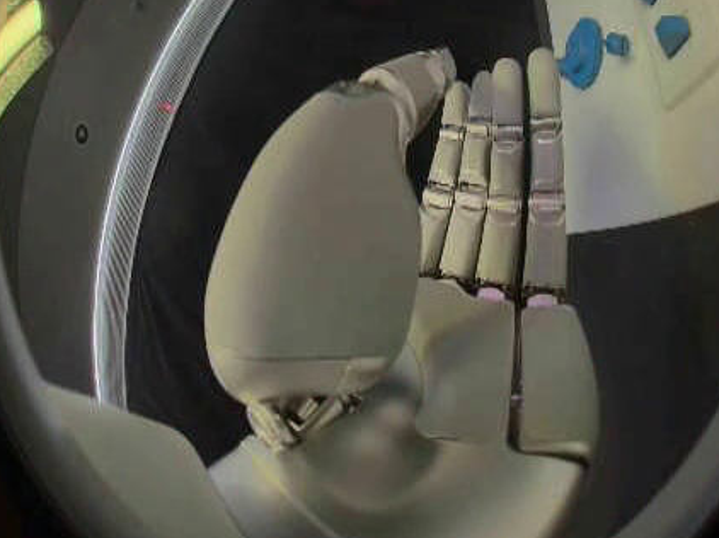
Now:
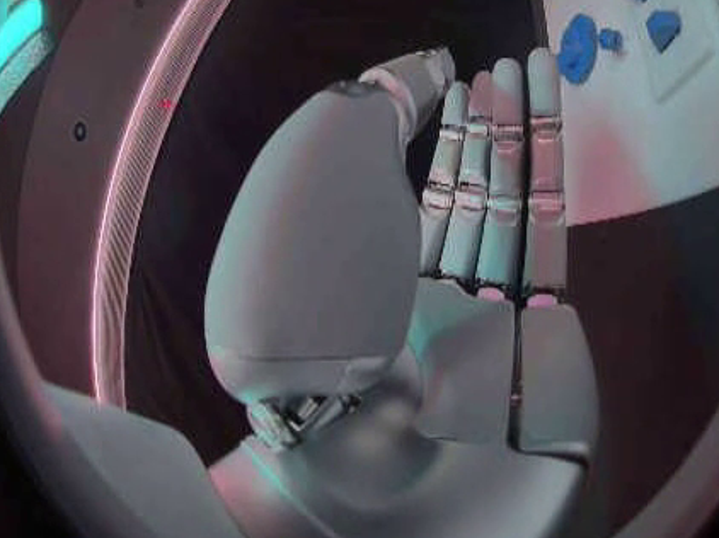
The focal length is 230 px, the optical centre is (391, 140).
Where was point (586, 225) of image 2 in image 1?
[591, 233]
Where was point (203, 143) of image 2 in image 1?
[204, 146]
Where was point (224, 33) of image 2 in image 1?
[225, 35]
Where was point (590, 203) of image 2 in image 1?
[594, 210]
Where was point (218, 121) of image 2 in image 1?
[219, 124]
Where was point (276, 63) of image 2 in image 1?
[277, 66]
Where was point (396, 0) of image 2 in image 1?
[397, 3]
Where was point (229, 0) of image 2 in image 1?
[230, 3]
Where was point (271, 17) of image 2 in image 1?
[272, 20]
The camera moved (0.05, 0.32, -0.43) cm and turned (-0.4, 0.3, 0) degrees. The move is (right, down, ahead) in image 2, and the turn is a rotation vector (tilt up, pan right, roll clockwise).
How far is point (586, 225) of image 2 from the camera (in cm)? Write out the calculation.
In image 1: (591, 233)
Lens distortion: too large to triangulate
Depth by eye: about 15.9 cm
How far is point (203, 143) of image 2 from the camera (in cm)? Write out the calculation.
In image 1: (204, 146)
Lens distortion: too large to triangulate
Depth by eye: about 86.6 cm
